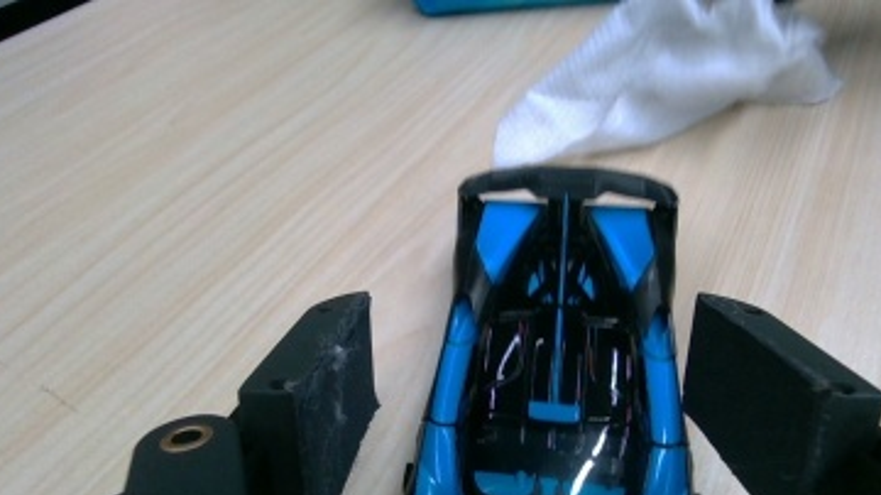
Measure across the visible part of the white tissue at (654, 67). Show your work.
Real size ~ 12.5 cm
Opposite edges: (523, 99), (815, 28)
Size in the image = sqrt((815 - 523)**2 + (99 - 28)**2) = 301 px
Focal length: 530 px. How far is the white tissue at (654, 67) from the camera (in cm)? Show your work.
Distance from the camera = focal length * real size / size in the image = 530 * 12.5 / 301 = 22.0 cm
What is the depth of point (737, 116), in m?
0.242
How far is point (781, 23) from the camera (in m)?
0.215
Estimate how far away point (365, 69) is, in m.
0.287
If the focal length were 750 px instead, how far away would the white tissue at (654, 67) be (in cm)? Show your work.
Distance from the camera = focal length * real size / size in the image = 750 * 12.5 / 301 = 31.1 cm
